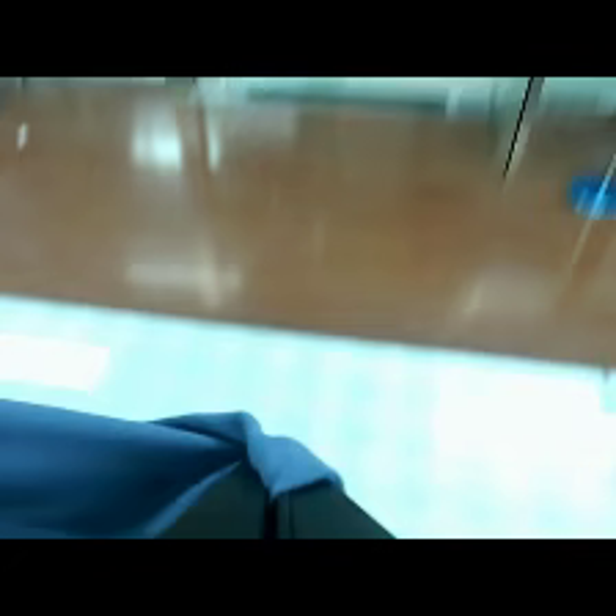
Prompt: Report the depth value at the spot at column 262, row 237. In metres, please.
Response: 1.054

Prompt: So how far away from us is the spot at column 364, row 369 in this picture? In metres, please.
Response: 0.861

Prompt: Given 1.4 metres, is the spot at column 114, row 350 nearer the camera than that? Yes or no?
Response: Yes.

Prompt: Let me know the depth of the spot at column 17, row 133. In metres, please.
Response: 1.280

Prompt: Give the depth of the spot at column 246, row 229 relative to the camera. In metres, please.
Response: 1.069

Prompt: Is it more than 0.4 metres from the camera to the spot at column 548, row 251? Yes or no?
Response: Yes.

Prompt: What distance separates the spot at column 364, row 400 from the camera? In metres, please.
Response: 0.829

